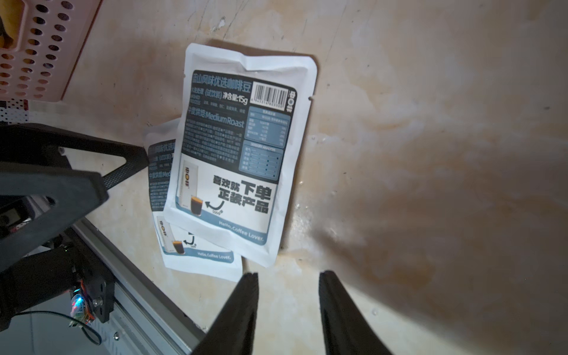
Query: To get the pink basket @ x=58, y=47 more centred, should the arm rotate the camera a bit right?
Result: no
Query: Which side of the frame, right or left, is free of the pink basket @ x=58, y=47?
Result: right
